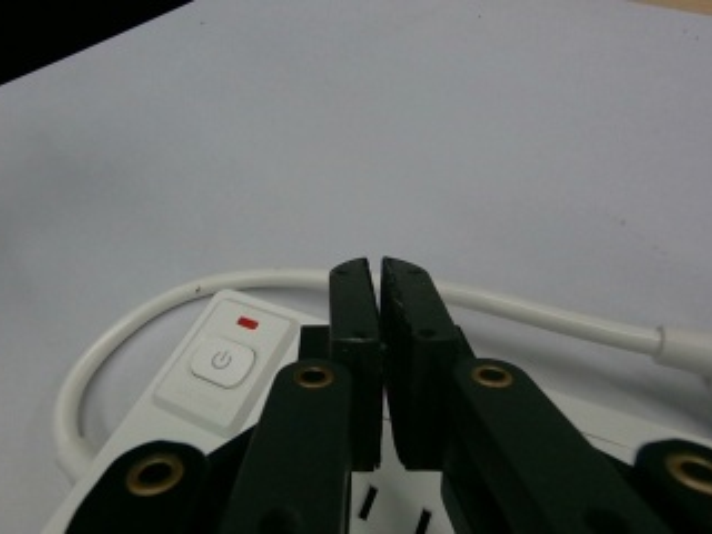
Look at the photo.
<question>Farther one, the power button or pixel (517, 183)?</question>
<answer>pixel (517, 183)</answer>
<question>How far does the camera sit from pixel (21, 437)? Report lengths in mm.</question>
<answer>154 mm</answer>
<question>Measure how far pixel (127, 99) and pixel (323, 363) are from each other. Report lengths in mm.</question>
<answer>292 mm</answer>
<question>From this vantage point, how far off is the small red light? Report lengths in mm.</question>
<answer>141 mm</answer>
